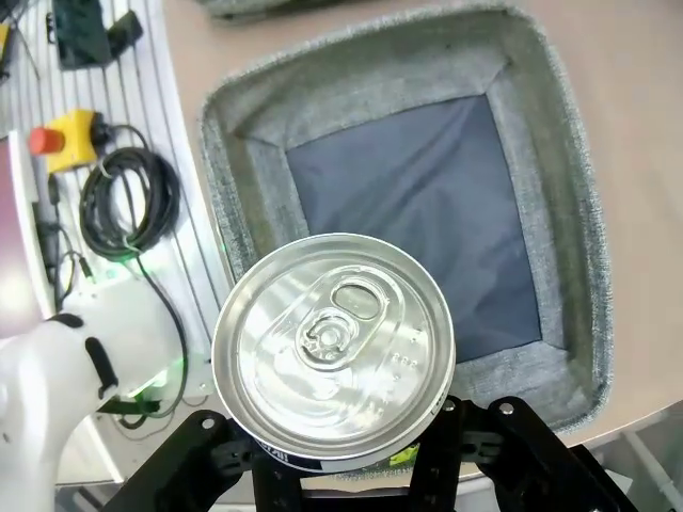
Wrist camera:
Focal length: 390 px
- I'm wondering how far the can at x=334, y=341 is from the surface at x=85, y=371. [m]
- 0.349 metres
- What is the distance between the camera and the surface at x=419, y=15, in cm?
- 18.3 centimetres
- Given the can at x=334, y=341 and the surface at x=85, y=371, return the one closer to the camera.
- the can at x=334, y=341
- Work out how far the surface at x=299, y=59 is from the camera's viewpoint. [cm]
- 21.3 centimetres
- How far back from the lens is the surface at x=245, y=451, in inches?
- 3.7 inches
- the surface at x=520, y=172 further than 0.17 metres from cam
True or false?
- true
